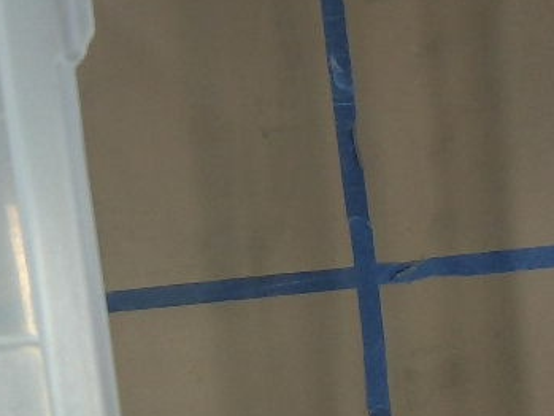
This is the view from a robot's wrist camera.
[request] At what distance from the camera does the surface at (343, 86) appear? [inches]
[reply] 12.5 inches
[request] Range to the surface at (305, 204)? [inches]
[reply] 12.9 inches
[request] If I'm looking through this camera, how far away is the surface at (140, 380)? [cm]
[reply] 34.9 centimetres
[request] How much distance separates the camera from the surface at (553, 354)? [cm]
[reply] 32.4 centimetres
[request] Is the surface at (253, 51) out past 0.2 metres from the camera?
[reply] yes
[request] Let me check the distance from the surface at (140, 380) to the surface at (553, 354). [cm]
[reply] 18.8 centimetres
